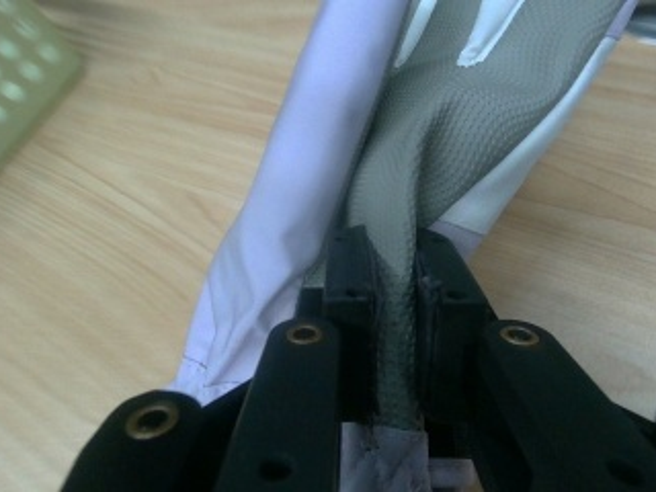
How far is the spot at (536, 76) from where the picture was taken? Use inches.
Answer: Somewhere near 4.2 inches.
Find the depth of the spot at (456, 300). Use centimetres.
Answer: It's roughly 7.5 centimetres from the lens.
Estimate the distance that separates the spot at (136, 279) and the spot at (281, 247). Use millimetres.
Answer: They're about 103 millimetres apart.
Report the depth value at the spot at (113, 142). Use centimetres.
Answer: The depth is 23.9 centimetres.
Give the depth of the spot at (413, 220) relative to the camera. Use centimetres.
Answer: About 10.2 centimetres from the camera.
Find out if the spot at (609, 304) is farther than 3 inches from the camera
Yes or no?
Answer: yes
